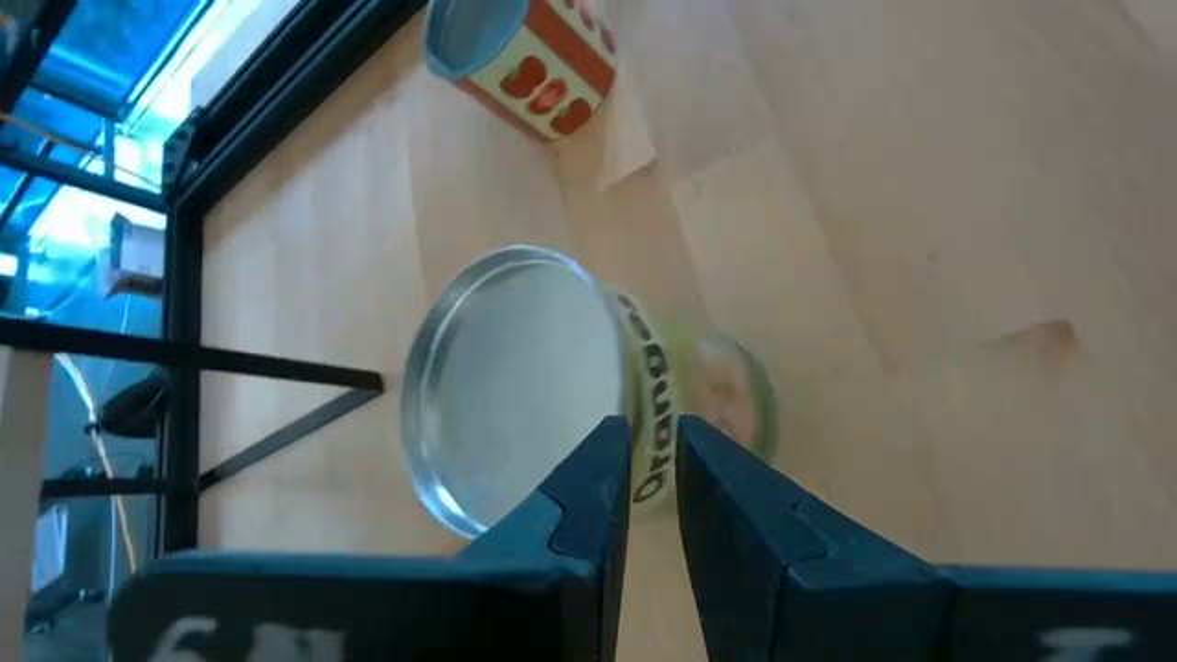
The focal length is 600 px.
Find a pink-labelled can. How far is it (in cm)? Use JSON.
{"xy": [525, 52], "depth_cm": 23.4}
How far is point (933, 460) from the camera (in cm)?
16.8
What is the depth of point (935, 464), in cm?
16.8
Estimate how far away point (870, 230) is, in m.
0.190
